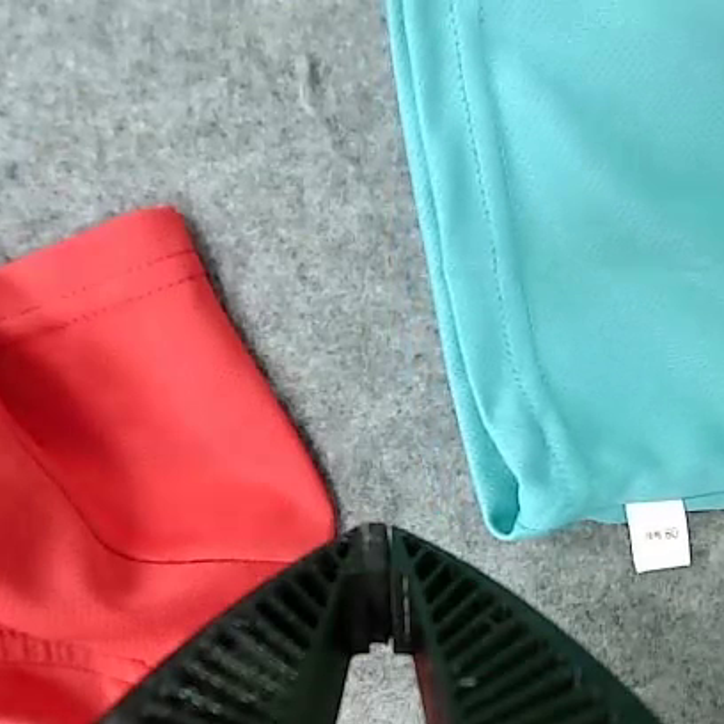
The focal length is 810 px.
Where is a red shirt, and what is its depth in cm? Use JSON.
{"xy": [70, 426], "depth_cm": 20.4}
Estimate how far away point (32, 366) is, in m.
0.202
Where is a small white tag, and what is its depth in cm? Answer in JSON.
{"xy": [657, 536], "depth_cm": 21.2}
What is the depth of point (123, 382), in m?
0.201
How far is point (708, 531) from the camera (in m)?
0.214
